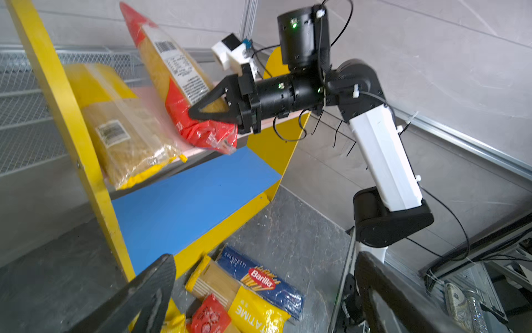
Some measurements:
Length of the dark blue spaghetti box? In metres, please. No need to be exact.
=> 0.26 meters
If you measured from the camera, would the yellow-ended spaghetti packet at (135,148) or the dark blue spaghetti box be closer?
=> the yellow-ended spaghetti packet
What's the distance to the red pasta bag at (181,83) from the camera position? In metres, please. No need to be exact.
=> 0.27 meters
